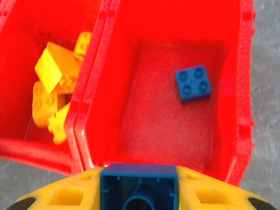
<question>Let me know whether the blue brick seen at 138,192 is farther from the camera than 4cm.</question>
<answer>yes</answer>
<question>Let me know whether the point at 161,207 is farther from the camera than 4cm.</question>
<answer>yes</answer>
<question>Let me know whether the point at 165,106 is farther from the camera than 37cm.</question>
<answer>no</answer>
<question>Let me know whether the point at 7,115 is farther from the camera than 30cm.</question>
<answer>no</answer>
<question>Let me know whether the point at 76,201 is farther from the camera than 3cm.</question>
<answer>yes</answer>
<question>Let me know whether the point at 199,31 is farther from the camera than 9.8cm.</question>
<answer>yes</answer>
